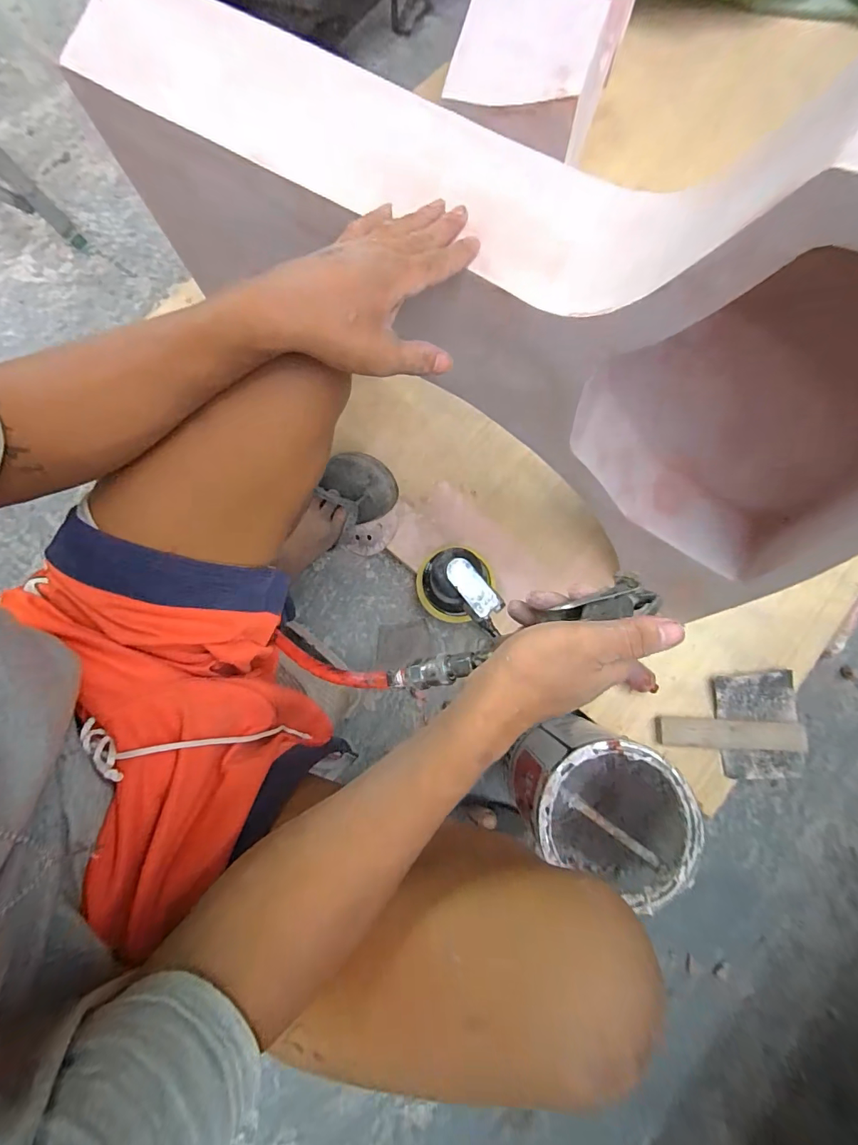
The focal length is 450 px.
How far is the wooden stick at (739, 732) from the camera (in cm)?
62.9
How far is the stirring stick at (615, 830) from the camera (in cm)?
53.0
